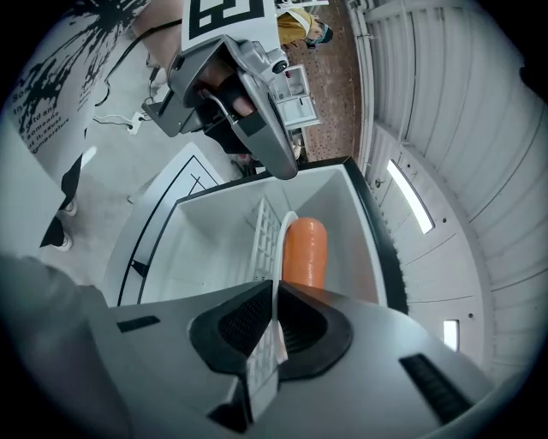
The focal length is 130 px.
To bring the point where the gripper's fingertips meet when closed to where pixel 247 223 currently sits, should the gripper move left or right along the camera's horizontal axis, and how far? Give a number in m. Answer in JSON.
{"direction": "left", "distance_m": 0.062}

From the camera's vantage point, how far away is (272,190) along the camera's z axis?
0.812ft

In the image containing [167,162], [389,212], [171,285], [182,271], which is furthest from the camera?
[389,212]

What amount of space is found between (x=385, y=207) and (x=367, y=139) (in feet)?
5.161

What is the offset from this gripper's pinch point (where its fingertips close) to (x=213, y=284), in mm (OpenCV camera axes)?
(-186, 154, 249)

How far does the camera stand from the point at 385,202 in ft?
7.958

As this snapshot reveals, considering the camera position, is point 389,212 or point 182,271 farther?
point 389,212

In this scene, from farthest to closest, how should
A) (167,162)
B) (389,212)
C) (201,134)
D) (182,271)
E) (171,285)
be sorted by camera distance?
1. (389,212)
2. (201,134)
3. (167,162)
4. (182,271)
5. (171,285)

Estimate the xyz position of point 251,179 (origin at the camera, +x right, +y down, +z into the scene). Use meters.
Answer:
(-0.048, -0.075, 0.246)

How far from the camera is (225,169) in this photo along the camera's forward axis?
188.7 centimetres

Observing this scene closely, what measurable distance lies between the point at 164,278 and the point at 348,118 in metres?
3.294

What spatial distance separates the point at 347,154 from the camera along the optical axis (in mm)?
2703

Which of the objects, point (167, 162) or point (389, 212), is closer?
point (167, 162)

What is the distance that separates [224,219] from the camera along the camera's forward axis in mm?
318

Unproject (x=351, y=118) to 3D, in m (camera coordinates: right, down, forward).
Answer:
(1.532, -2.007, 2.013)

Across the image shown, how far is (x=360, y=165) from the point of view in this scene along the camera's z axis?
8.450 feet

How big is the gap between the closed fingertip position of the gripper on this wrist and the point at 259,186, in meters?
0.177

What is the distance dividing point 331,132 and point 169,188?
9.978 feet

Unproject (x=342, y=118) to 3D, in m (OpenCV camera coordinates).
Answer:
(1.332, -1.992, 2.052)

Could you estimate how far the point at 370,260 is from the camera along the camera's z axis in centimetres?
12.3

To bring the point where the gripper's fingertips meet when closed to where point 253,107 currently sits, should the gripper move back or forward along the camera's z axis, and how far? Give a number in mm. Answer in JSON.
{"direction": "back", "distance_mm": 21}

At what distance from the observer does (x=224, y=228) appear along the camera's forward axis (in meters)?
0.344

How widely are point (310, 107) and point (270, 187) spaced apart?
184.9 cm

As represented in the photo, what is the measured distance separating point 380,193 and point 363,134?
1.437m

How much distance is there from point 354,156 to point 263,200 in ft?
11.376

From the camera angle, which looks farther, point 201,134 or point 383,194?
point 383,194

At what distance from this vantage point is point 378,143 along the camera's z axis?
206.1cm
